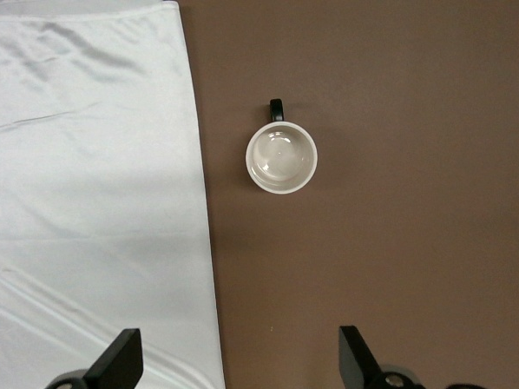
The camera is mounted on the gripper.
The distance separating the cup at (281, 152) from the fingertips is 39cm.
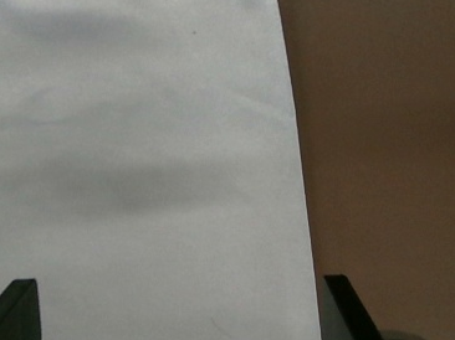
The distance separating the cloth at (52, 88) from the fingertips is 17cm.
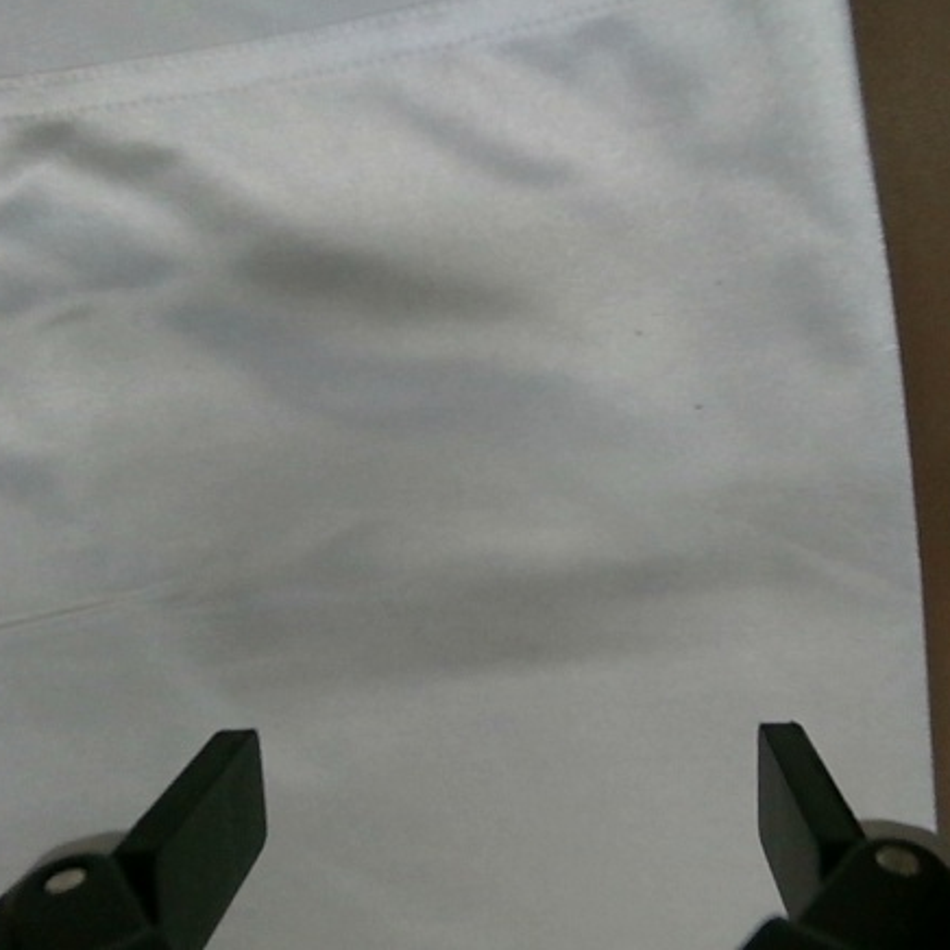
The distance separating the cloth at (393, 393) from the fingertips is 10cm.
